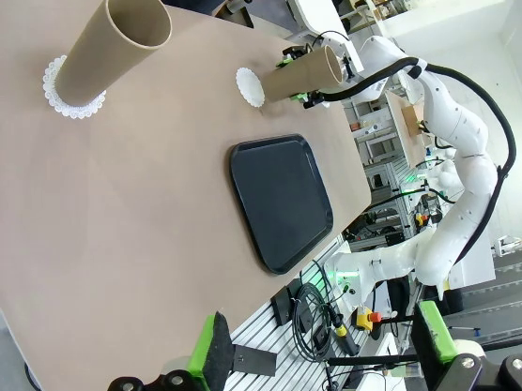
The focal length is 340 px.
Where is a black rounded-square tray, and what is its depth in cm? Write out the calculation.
Position in the image: (282, 202)
Endpoints: (262, 140), (303, 257)
Apparent size = sqrt((303 - 262)^2 + (257 - 140)^2) = 124 px
Actual size: about 26.7 cm
Depth = focal length * actual size / apparent size = 340 * 26.7 / 124 = 73.2 cm
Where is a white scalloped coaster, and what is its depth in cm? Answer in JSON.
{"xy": [52, 84], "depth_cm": 32.8}
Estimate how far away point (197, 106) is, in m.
0.56
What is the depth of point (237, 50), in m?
0.71
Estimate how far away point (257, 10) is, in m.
2.39
